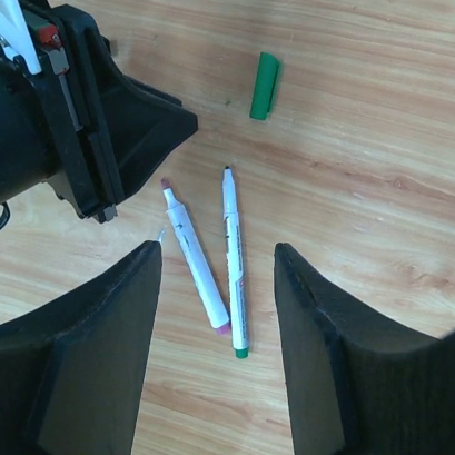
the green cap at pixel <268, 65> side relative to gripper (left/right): Right
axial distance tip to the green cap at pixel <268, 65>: 160 mm
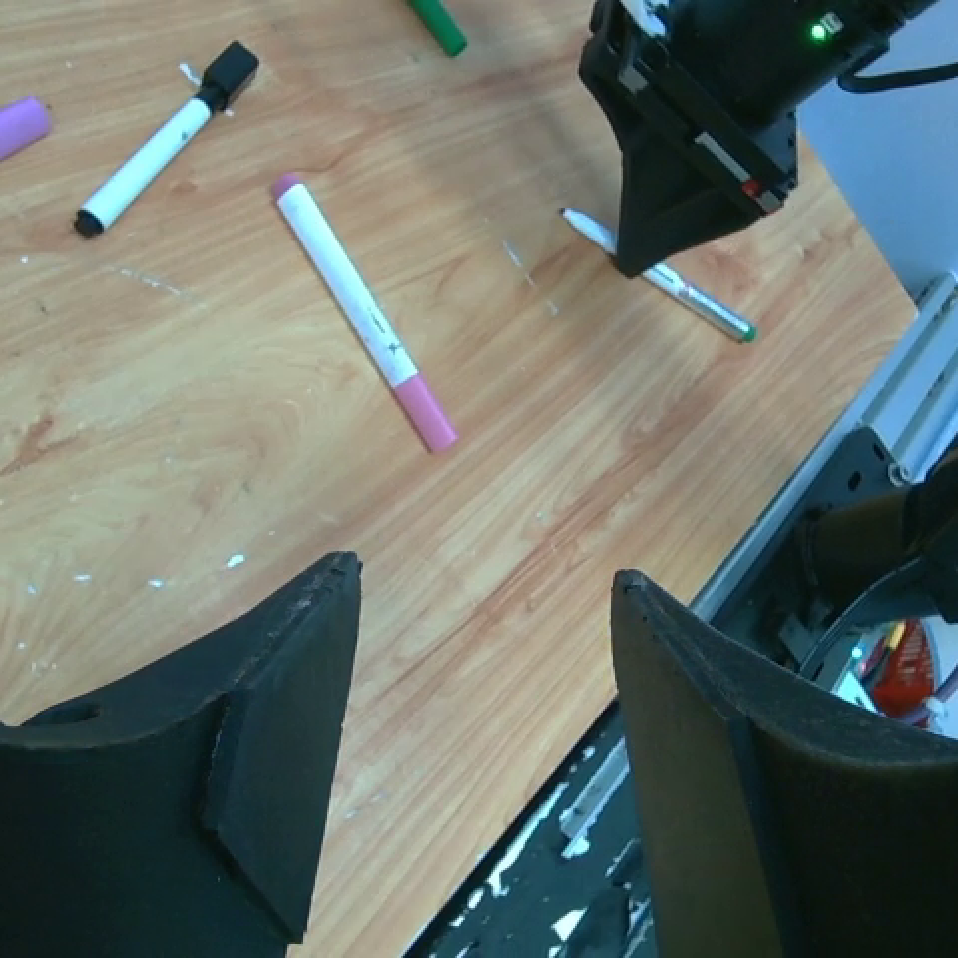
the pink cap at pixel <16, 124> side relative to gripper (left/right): Left
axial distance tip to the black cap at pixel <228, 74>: 227 mm
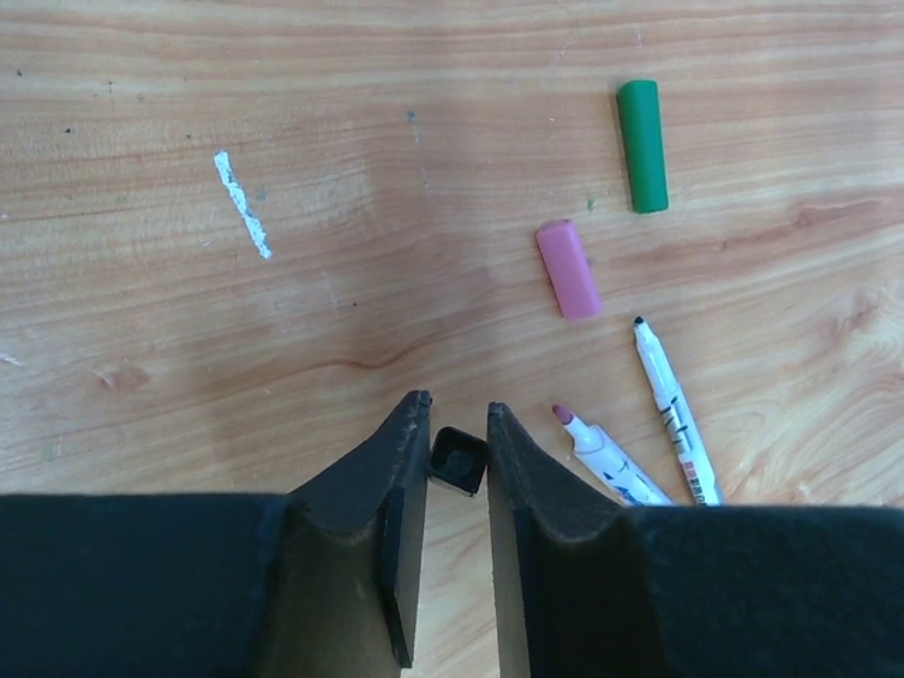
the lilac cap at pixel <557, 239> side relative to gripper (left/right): Right
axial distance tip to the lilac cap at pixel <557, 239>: 50 mm
